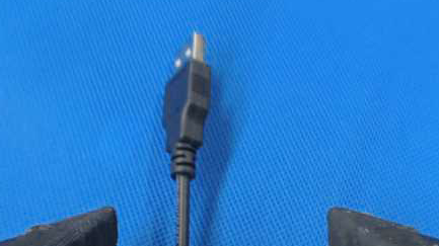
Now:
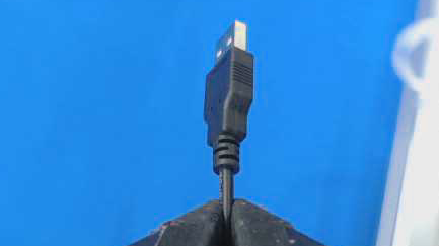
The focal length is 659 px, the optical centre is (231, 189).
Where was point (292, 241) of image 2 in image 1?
on the gripper
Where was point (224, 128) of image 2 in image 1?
moved
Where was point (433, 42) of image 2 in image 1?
out of view
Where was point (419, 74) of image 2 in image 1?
out of view
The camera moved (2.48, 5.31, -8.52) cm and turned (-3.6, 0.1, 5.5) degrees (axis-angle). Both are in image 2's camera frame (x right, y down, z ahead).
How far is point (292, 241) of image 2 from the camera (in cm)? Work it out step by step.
Match in image 1: it moves with the camera, so can't triangulate
Estimated depth ≈ 11.9 cm
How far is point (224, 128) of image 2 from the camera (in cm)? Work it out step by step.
Match in image 1: it moved, so can't triangulate
Estimated depth ≈ 14.7 cm
